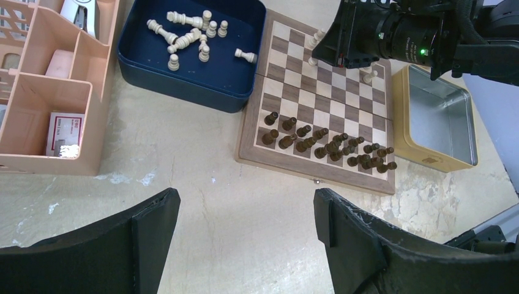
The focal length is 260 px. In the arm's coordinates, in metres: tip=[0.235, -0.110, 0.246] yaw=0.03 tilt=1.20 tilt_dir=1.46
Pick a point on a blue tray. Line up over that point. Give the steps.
Blue tray: at (184, 86)
Spot straight below the gripper: (198, 222)
Error right in the picture ≈ -0.039 m
Error up in the picture ≈ 0.175 m
Picture right, in the arm's axes = (cos(yaw), sin(yaw)) = (cos(0.03), sin(0.03)) = (1.000, 0.030)
Picture up, in the arm's axes = (-sin(yaw), cos(yaw)) = (-0.030, 1.000)
Move = error right · picture right + error up · picture up = -0.039 · (1.000, 0.030) + 0.175 · (-0.030, 1.000) = (-0.044, 0.174) m
Goal = tip + move = (0.235, -0.110) + (-0.044, 0.174) = (0.191, 0.064) m
Distance to move = √((-0.044)² + 0.174²) = 0.179 m
Lined up before moving (within 0.02 m)? 0.179 ≥ 0.02, so no
